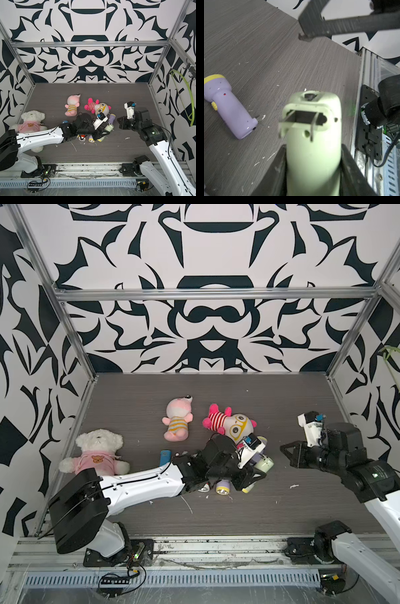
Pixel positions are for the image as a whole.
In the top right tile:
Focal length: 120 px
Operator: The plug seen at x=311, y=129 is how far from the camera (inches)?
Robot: 2.4 inches
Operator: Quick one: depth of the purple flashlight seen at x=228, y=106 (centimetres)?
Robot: 21.7 centimetres
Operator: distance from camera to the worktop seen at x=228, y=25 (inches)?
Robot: 14.1 inches
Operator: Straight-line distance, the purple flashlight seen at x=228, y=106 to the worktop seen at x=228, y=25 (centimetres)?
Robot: 26.3 centimetres
